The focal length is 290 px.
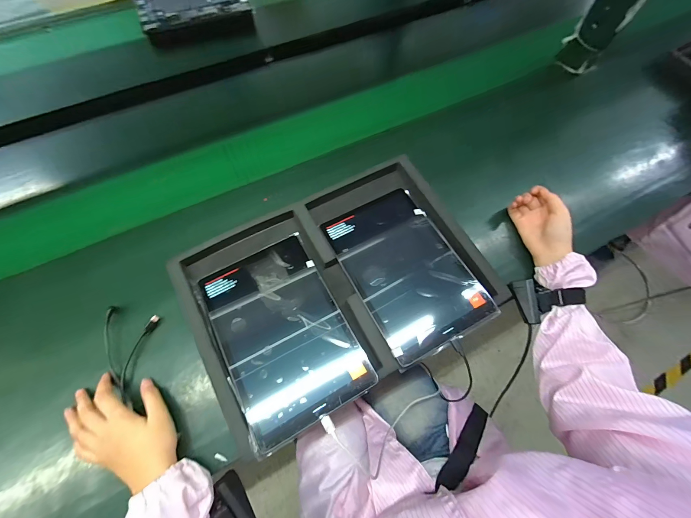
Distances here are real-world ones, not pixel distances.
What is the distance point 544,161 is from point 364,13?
0.810m

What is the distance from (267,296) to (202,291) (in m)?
0.098

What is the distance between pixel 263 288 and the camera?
1.443 feet

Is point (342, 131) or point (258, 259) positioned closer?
point (258, 259)

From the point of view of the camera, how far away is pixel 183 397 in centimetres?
40.9

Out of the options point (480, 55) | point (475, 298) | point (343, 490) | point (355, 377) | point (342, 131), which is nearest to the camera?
point (355, 377)

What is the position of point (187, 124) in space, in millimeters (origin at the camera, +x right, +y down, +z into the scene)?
(-543, -463, 1003)

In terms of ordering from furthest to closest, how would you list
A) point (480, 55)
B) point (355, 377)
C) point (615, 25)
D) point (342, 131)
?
point (342, 131) > point (480, 55) > point (615, 25) > point (355, 377)

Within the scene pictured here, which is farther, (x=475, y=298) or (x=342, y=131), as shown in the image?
(x=342, y=131)

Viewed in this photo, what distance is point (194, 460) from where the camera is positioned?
369 mm

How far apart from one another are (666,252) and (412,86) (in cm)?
95.9

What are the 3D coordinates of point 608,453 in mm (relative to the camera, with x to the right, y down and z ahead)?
(277, 205, 309)

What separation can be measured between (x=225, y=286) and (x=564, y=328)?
0.502m

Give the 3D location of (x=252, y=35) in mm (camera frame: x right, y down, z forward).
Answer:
(-238, -569, 744)

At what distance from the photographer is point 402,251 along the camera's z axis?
46.5 centimetres

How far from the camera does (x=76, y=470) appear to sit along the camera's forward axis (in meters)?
0.371

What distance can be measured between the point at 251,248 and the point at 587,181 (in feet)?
2.517

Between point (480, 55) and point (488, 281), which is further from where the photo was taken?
point (480, 55)

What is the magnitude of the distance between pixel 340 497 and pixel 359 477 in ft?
0.134

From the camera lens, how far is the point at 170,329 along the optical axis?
44.1 cm

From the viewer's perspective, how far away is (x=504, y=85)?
0.802 meters

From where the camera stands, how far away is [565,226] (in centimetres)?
45.8

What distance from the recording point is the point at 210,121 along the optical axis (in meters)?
1.039
